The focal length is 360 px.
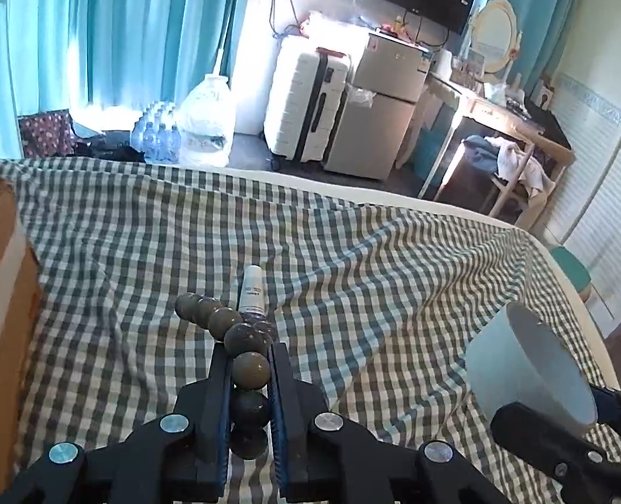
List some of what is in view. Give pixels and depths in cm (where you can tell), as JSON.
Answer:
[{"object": "white suitcase", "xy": [308, 103], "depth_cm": 162.9}, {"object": "small white tube", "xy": [253, 293]}, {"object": "dark bead bracelet", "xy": [229, 322]}, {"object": "checked tablecloth", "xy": [378, 284], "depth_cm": 42.1}]

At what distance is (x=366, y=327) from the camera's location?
0.383 m

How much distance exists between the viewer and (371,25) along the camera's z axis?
5.159 feet

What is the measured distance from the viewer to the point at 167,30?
1602 millimetres

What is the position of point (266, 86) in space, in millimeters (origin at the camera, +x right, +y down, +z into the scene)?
(-223, -952, 1911)

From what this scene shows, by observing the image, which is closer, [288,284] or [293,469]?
[293,469]

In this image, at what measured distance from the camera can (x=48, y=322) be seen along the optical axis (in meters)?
0.279

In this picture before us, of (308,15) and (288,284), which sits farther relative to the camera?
(308,15)

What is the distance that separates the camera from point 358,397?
33.3cm

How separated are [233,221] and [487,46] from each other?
2.245 m

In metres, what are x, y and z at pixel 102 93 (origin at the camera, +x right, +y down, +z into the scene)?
(-1.181, -0.964, 1.718)

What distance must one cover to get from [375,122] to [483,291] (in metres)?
1.461

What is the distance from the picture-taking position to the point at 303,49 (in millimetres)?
1479

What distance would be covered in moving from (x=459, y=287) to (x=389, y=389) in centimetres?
21.7

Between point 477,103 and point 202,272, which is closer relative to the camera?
point 202,272

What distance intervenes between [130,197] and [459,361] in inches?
17.41

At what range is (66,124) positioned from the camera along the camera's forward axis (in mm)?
1354

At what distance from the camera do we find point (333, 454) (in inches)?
2.89
